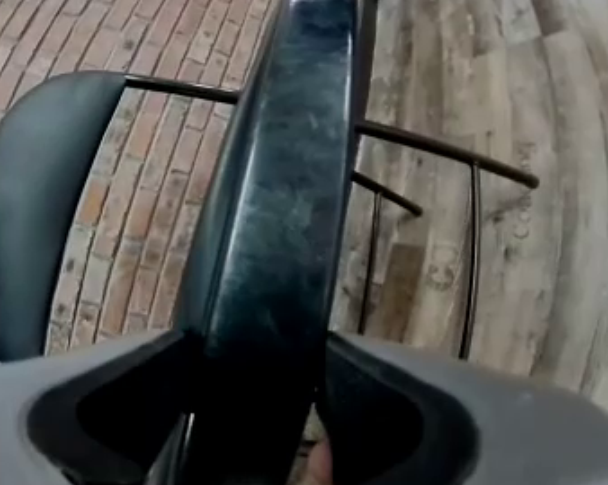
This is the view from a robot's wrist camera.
Q1. how far the seat at (274, 203) from the point at (116, 209)
Tell me briefly.
A1. Estimated: 59.3 cm.

Q2. Measure how far the point at (114, 135) and the point at (126, 153) are from each other. Tell me briefly.
A2. Just about 5.3 cm.

Q3. depth from camera for the point at (103, 227)
Tell me briefly.
A3. 51.0 cm from the camera.

